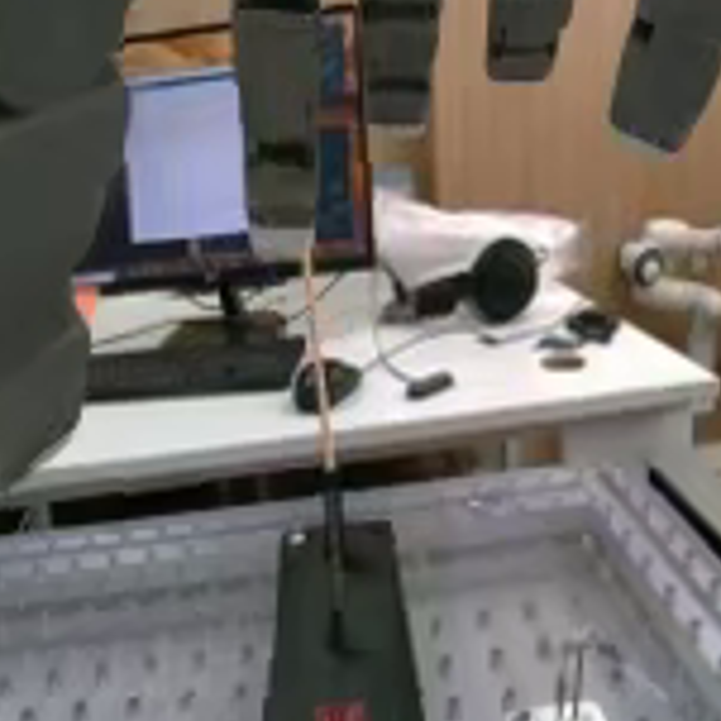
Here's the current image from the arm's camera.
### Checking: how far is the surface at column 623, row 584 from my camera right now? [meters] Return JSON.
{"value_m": 0.350}

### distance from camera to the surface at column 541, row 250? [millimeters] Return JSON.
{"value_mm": 1128}

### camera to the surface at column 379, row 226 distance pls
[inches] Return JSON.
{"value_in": 43.3}

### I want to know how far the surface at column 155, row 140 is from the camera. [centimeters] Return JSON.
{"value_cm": 105.7}

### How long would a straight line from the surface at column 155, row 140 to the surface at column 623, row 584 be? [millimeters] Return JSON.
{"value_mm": 925}

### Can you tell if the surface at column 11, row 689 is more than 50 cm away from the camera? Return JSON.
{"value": false}

